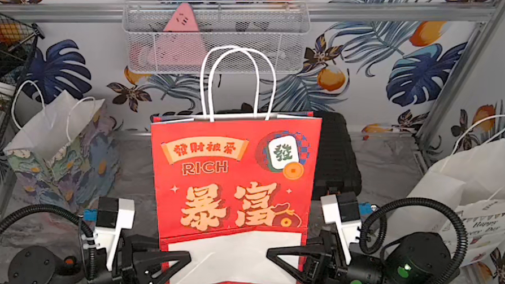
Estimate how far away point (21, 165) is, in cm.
87.4
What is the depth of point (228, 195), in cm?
56.8
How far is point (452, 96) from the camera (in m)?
1.10
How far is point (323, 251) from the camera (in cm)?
57.4
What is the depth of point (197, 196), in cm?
56.0
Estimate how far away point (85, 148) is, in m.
0.93
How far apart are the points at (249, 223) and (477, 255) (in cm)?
67.2
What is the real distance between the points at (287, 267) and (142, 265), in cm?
21.2
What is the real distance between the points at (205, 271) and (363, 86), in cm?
79.2
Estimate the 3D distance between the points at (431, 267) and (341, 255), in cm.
11.2
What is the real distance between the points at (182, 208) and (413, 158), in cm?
90.9
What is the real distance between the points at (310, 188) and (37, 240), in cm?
72.8
